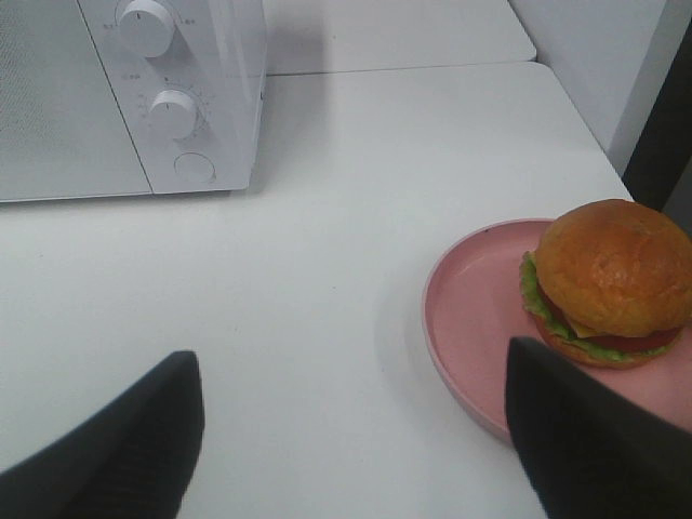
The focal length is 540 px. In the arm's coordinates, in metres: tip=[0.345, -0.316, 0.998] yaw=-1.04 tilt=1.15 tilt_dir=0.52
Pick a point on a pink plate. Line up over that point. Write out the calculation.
Pink plate: pixel (474, 324)
Spot straight below the gripper: below the picture
Error right in the picture ≈ 0.111 m
Error up in the picture ≈ 0.179 m
Picture right, in the arm's axes = (cos(yaw), sin(yaw)) = (cos(-1.04), sin(-1.04)) = (0.506, -0.862)
Picture up, in the arm's axes = (-sin(yaw), cos(yaw)) = (0.862, 0.506)
Move = error right × picture right + error up × picture up = 0.111 × (0.506, -0.862) + 0.179 × (0.862, 0.506) = (0.210, -0.005) m
New position = tip + move = (0.345, -0.316) + (0.210, -0.005) = (0.555, -0.321) m
Distance to move = √(0.210² + (-0.005)²) = 0.210 m
Lined up to begin with (within 0.02 m)? 0.210 ≥ 0.02, so no
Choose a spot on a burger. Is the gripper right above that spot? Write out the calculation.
Burger: pixel (608, 283)
Spot straight below the gripper: below the picture
Error right in the picture ≈ 0.159 m
Error up in the picture ≈ 0.138 m
Picture right, in the arm's axes = (cos(yaw), sin(yaw)) = (cos(-1.04), sin(-1.04)) = (0.506, -0.862)
Picture up, in the arm's axes = (-sin(yaw), cos(yaw)) = (0.862, 0.506)
Move = error right × picture right + error up × picture up = 0.159 × (0.506, -0.862) + 0.138 × (0.862, 0.506) = (0.199, -0.067) m
New position = tip + move = (0.345, -0.316) + (0.199, -0.067) = (0.544, -0.383) m
Distance to move = √(0.199² + (-0.067)²) = 0.210 m
Lined up (within 0.02 m)? 0.210 ≥ 0.02, so no
